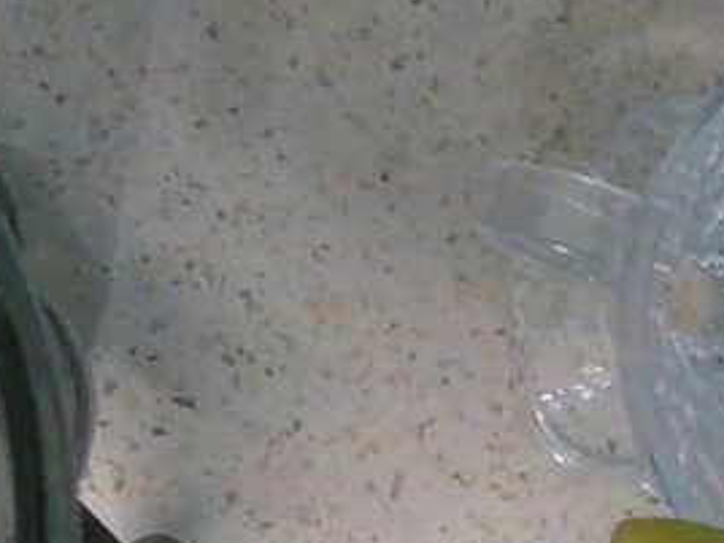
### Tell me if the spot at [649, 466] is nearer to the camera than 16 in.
yes

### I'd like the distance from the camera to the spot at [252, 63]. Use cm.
Roughly 25.2 cm from the viewpoint.

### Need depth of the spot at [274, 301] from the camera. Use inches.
Its depth is about 10.1 in.

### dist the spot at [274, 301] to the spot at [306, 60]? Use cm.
Roughly 5.9 cm.

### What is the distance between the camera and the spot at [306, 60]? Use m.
About 0.255 m.

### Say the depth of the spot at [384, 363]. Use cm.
Around 26.1 cm.

